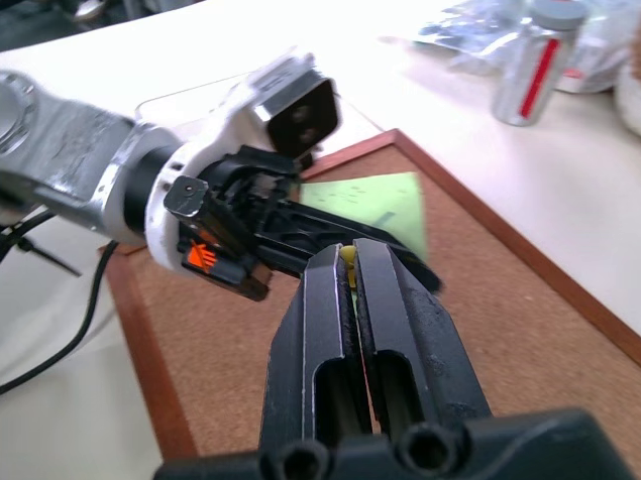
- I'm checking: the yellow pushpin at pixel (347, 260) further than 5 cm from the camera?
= Yes.
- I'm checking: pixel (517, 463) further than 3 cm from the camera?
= Yes.
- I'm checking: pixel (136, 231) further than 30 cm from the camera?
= No.
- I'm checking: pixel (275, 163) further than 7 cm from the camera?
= Yes.
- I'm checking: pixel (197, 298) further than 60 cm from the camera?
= No.
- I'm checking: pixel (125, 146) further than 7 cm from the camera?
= Yes.
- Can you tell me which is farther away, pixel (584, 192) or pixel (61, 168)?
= pixel (584, 192)
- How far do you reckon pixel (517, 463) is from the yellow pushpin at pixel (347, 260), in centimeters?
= 5.7
